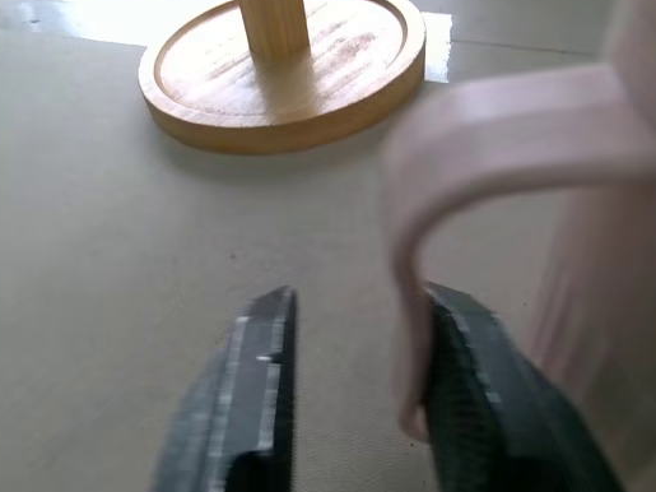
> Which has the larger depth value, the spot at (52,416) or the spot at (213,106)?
spot at (213,106)
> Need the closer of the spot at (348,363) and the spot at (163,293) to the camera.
spot at (348,363)
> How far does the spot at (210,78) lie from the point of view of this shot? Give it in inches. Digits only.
8.8
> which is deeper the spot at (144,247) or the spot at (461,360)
spot at (144,247)
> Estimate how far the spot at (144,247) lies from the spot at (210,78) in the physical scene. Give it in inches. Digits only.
3.8
